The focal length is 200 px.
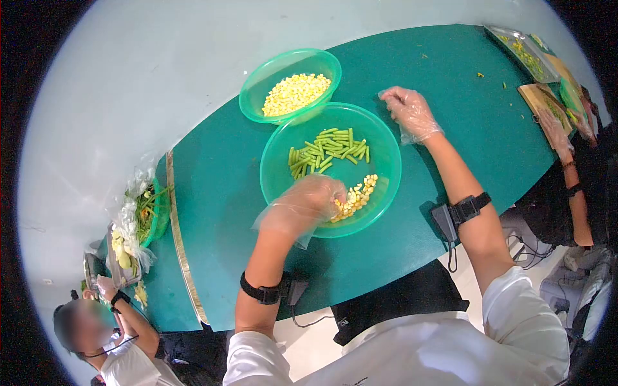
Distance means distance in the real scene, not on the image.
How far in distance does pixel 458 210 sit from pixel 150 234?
0.721 metres

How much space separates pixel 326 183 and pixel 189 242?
1.385 ft

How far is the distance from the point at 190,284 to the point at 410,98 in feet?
2.242

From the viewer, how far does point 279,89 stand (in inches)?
17.45

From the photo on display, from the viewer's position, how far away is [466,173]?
270 mm

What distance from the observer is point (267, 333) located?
291 mm

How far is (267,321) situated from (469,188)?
409mm

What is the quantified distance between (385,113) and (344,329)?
0.516m

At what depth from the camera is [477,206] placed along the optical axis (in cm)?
25.1

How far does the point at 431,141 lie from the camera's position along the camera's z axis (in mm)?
302

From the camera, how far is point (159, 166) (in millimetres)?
525

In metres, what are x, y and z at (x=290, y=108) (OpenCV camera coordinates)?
(-0.068, -0.225, 0.420)

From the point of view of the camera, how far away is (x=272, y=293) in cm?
27.9

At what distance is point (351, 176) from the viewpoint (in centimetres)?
37.3

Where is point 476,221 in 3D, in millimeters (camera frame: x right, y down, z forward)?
(262, 29, 255)

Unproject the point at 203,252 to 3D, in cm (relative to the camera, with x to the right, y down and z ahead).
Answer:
(-29.6, 12.3, 43.2)

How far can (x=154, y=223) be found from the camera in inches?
15.60

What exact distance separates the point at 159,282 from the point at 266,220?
55.0 cm
